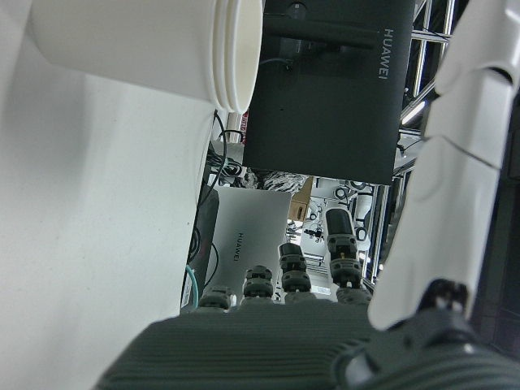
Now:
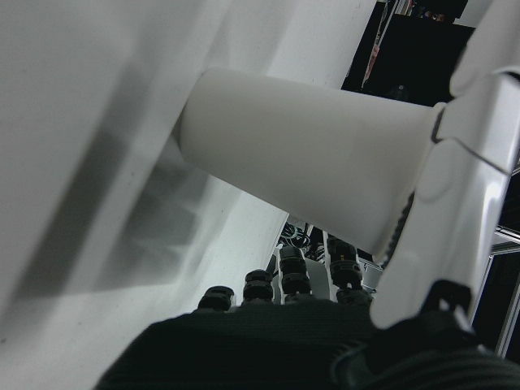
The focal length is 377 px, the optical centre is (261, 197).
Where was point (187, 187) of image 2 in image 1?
[62, 88]
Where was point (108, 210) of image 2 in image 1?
out of view
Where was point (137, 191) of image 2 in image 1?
[6, 83]
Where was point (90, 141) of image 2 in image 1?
out of view
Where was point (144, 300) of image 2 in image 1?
[51, 190]
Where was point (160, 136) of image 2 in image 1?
[13, 34]
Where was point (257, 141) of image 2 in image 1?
[94, 23]
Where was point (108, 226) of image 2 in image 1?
out of view
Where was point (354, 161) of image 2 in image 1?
[164, 18]
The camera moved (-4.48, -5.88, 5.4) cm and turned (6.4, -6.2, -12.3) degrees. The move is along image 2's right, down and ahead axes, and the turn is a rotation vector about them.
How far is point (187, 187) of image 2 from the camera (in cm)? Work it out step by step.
Match in image 1: (62, 88)
Lens distortion: small
Corrected for the turn = (62, 88) rotated by (-6.4, 6.2, 12.3) degrees = (137, 104)
Disparity in y = 104 - 187 = -83 px
Pixels from centre = 104 - 197 = -93 px
Depth = (focal length * move down - pixels from centre * move ahead) / disparity = (377 * (-5.88) - (-93) * 5.4) / (-83) = (-2216.76 - (-502.2)) / (-83) = -1714.56 / (-83) = 20.7 cm
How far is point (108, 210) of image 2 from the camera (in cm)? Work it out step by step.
Match in image 1: out of view, so can't triangulate
Depth by eye ~ 14.7 cm
